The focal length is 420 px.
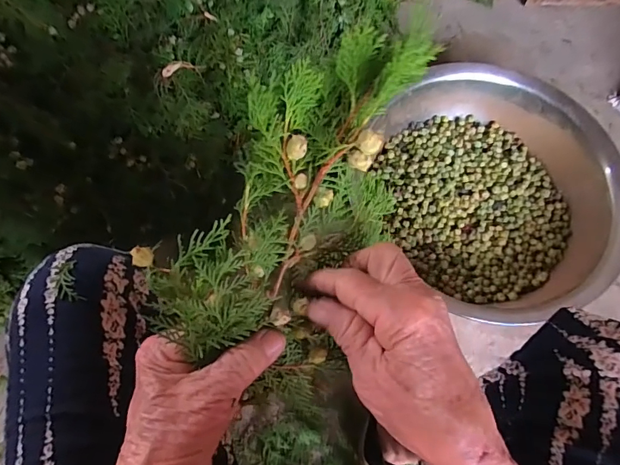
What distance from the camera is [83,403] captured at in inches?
11.74

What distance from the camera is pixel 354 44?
0.854 feet

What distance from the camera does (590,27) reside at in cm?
98.1

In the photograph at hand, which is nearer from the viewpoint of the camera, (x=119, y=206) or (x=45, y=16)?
(x=45, y=16)

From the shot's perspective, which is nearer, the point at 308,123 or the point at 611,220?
the point at 308,123

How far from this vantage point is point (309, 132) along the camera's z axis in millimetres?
263

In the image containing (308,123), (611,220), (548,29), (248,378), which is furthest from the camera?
(548,29)

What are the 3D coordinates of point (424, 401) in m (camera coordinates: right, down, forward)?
(0.054, 0.080, 0.200)

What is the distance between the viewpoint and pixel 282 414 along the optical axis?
67.7cm

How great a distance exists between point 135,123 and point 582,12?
101.3cm

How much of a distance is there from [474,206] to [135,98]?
2.052 feet

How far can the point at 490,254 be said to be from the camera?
2.430 ft

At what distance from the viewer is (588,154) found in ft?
2.374

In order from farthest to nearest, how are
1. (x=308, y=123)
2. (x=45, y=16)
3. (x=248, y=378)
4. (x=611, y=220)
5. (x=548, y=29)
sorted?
(x=548, y=29) → (x=611, y=220) → (x=45, y=16) → (x=308, y=123) → (x=248, y=378)

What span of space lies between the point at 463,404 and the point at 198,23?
74.1cm

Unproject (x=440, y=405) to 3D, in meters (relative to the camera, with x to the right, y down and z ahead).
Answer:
(0.061, 0.081, 0.199)

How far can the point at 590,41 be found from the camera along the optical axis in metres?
0.975

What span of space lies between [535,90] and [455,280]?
36.3 centimetres

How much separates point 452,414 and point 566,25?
1.093 m

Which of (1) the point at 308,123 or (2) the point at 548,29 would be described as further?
(2) the point at 548,29

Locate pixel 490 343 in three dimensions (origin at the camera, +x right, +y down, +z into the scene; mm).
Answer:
(311, 192, 738)

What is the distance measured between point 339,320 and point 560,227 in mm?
673

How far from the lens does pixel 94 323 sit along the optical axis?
0.313 meters
